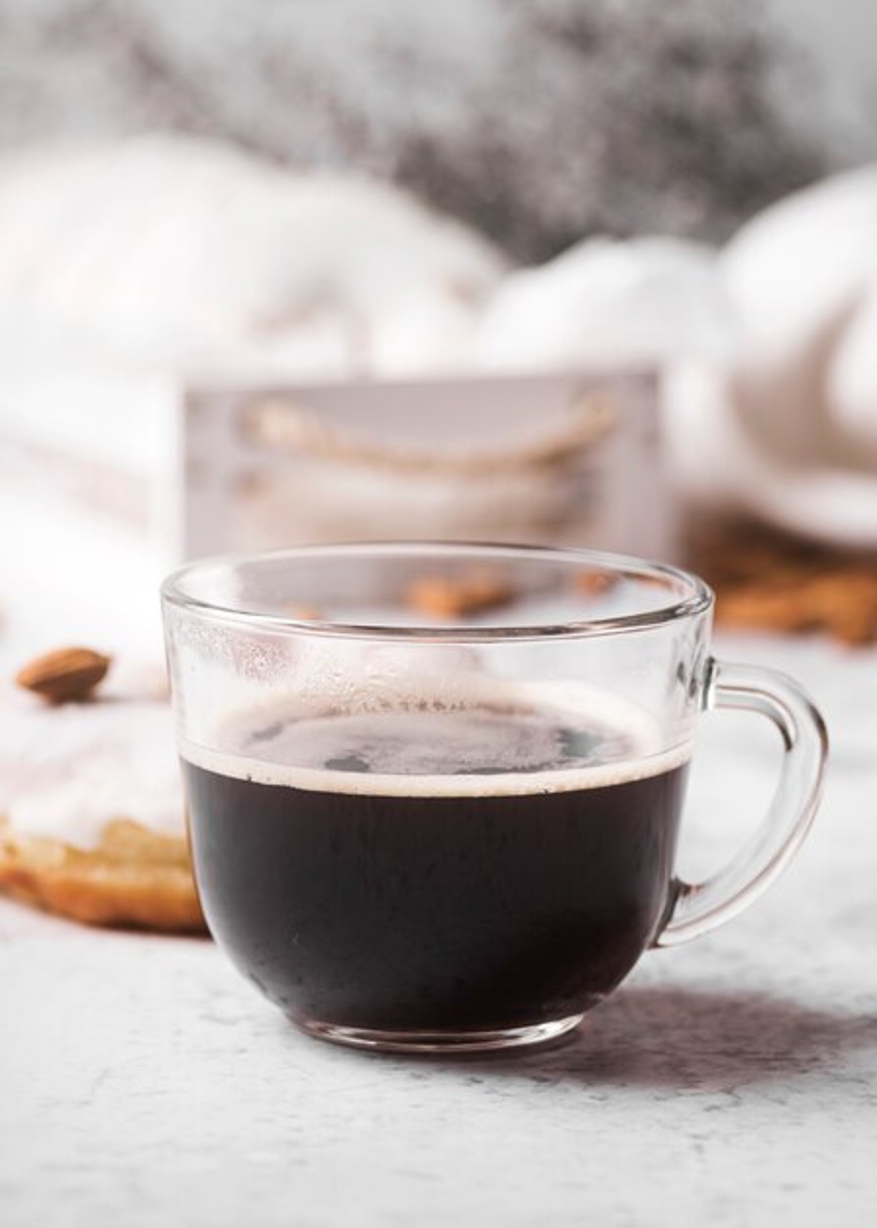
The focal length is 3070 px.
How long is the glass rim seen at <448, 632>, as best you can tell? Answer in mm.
~95 mm.
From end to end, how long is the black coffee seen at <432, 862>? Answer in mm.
~79 mm.
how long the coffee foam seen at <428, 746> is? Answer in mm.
~85 mm.
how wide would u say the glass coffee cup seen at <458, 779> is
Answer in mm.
~106 mm.
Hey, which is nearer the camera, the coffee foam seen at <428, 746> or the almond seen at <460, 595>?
The coffee foam.
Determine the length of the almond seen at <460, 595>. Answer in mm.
~22 mm.
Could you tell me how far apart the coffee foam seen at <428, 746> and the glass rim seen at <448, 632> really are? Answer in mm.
~21 mm.
